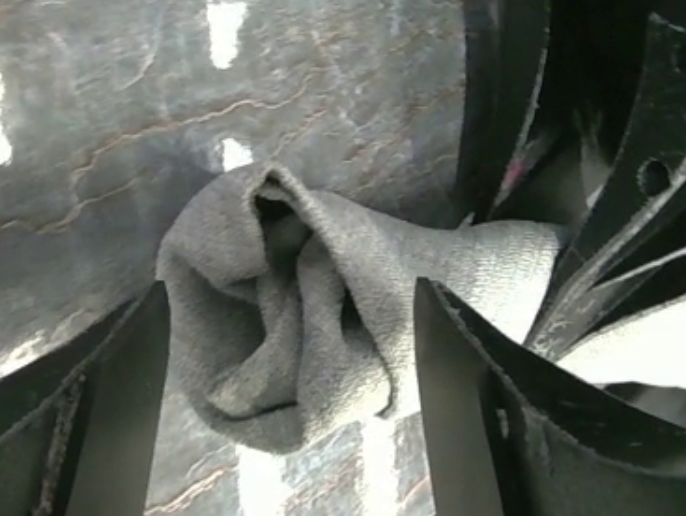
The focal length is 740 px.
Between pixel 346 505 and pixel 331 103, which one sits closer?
pixel 331 103

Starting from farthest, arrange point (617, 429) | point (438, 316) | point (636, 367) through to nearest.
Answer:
point (636, 367), point (438, 316), point (617, 429)

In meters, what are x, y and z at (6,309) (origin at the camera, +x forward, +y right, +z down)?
(0.142, -0.067, 0.010)

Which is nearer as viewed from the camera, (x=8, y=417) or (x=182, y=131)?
(x=8, y=417)

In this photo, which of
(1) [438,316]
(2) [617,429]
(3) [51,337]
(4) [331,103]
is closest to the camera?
(2) [617,429]

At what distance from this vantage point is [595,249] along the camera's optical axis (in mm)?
204

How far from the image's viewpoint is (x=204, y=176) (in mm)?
169

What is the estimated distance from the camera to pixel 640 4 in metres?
0.186

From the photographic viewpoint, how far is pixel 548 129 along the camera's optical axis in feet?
0.759

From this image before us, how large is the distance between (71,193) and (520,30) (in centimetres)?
13.5

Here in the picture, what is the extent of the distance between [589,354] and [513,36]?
101 mm

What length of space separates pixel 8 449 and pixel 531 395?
2.31 inches

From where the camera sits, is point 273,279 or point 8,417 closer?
point 8,417

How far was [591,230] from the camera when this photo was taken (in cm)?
20.5

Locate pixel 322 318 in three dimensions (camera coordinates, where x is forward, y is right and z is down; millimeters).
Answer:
(166, -5, 13)

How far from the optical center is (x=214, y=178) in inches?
6.71

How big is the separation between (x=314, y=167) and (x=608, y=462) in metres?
0.141

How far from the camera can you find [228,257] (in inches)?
6.51

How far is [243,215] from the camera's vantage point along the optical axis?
162 millimetres

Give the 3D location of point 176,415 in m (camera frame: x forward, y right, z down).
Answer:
(0.180, -0.041, 0.038)

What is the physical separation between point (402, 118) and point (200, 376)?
0.095m

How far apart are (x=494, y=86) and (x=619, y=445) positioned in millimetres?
188

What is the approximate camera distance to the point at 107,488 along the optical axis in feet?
0.330
